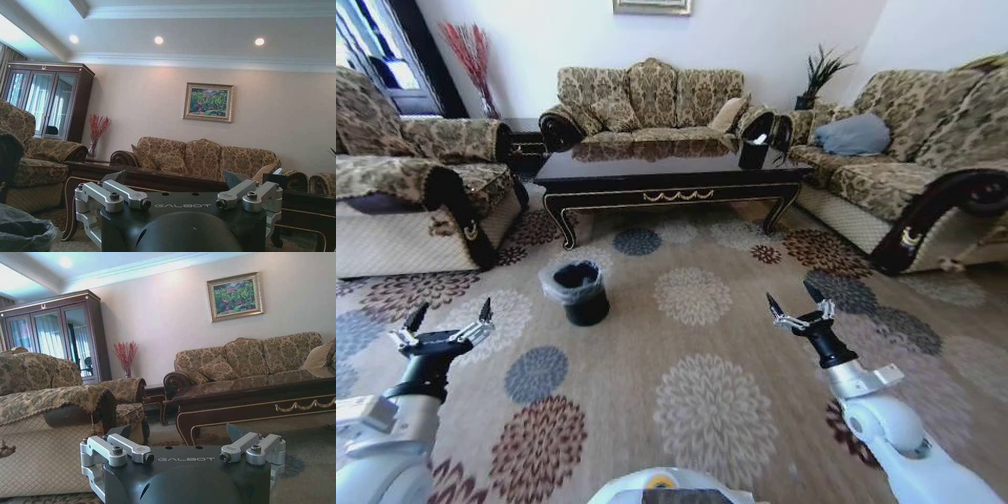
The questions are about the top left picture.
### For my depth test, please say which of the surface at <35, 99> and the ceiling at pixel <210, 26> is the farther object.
the surface at <35, 99>

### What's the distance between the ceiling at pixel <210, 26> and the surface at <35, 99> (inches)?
124.2 inches

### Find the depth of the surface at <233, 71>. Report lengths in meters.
3.502 meters

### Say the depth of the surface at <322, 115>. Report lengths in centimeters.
311.5 centimeters

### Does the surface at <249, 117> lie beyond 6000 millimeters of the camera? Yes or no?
no

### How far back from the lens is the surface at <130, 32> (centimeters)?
321.9 centimeters

